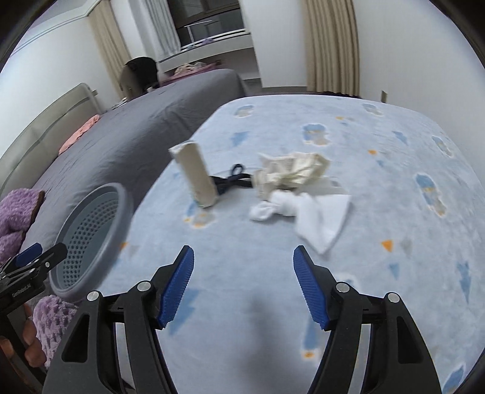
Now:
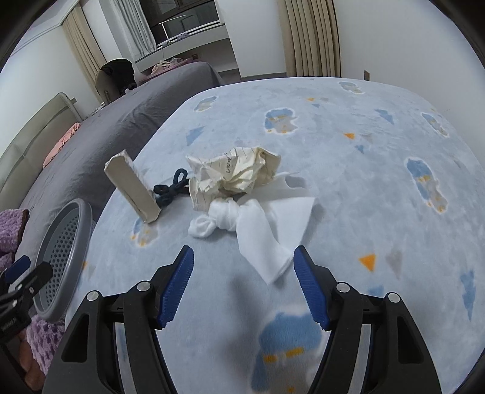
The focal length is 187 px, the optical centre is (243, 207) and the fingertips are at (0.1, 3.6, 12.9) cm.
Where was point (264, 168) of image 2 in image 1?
[318, 169]
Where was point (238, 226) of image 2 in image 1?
[298, 211]
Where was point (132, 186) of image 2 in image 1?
[197, 174]
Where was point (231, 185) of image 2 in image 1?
[288, 180]
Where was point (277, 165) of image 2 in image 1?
[325, 169]
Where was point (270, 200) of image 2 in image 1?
[316, 195]
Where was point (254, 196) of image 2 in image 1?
[306, 191]
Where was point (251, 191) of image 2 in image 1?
[301, 187]
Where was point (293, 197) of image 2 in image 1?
[335, 194]
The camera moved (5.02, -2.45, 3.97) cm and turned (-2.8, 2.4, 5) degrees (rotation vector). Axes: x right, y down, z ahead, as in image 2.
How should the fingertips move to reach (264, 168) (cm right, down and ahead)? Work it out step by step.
Match in image 1: (318, 169)
Lens distortion: too large to triangulate
Estimated depth ~ 14.6 cm
Right of the camera = (x - centre x) * depth / focal length = (264 - 243) * 14.6 / 187 = 1.6 cm
Down from the camera = (y - centre y) * depth / focal length = (168 - 207) * 14.6 / 187 = -3.0 cm
From the fingertips = (right, down, depth) - fingertips = (1.6, -3.0, 14.6) - (0.1, 3.6, 12.9) = (1.5, -6.6, 1.7) cm
Between the fingers? no
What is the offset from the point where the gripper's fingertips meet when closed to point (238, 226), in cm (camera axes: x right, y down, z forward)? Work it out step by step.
Match in image 1: (298, 211)
Lens distortion: small
With the camera's turn undone = (298, 211) rotated by (2.8, -2.4, -5) degrees = (289, 197)
Shift in x = 289 - 238 = 51 px
Pixels from centre = 289 - 243 = 46 px
Depth = (focal length * move right - pixels from centre * move ahead) / shift = (187 * 5.02 - 46 * 3.97) / 51 = (938.74 - 182.62) / 51 = 756.12 / 51 = 14.8 cm
Right of the camera = (x - centre x) * depth / focal length = (238 - 243) * 14.8 / 187 = -0.4 cm
Down from the camera = (y - centre y) * depth / focal length = (226 - 207) * 14.8 / 187 = 1.5 cm
From the fingertips = (right, down, depth) - fingertips = (-0.4, 1.5, 14.8) - (0.1, 3.6, 12.9) = (-0.5, -2.1, 1.9) cm
Between the fingers? no
